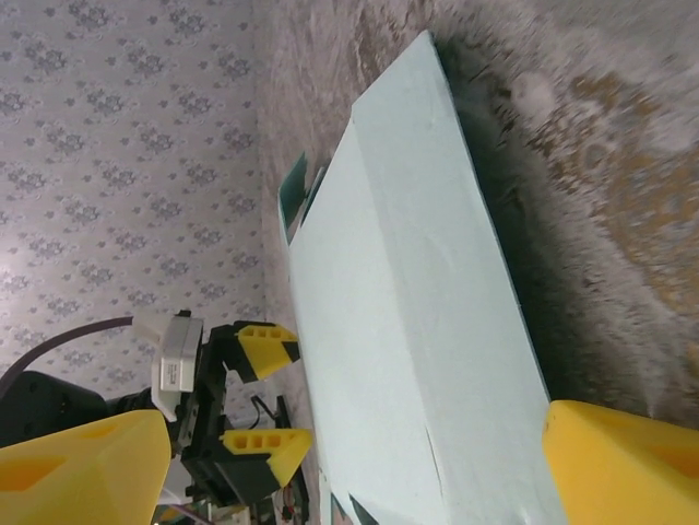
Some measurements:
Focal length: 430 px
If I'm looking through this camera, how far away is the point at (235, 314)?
86.3cm
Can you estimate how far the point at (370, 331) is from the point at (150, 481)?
10.8cm
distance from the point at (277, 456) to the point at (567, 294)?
25.3cm
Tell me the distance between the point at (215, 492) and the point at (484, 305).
28.9cm
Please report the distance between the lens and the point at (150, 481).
8.7cm
